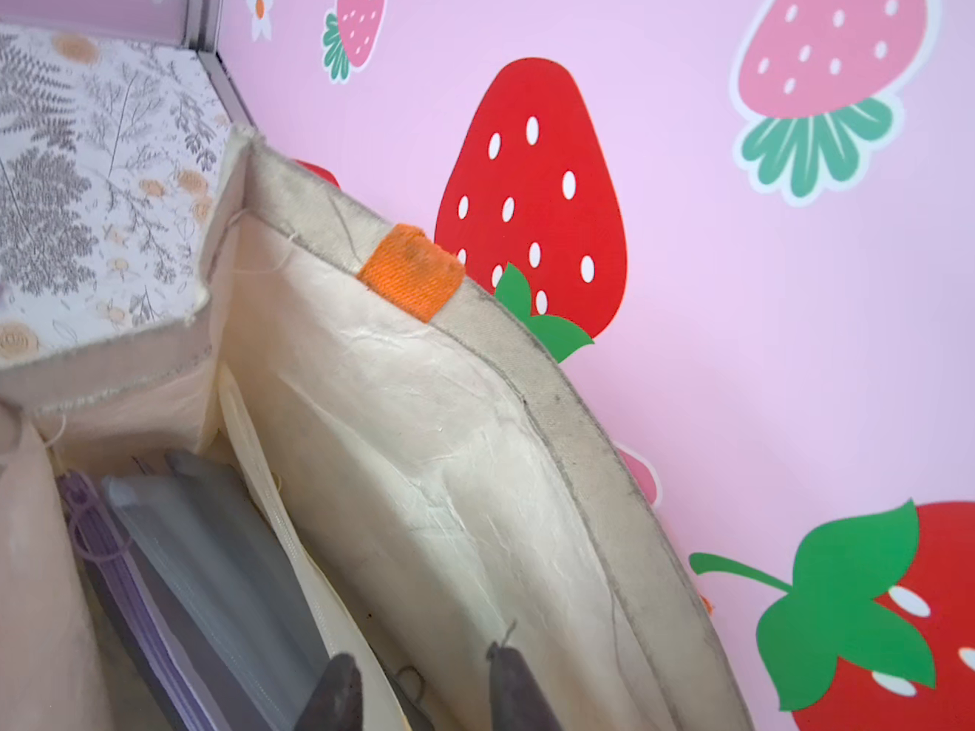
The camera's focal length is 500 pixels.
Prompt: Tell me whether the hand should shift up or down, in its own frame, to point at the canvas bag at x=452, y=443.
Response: down

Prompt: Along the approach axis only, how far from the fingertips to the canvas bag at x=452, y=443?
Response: 18.1 centimeters

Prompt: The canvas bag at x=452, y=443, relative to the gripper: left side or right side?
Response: right

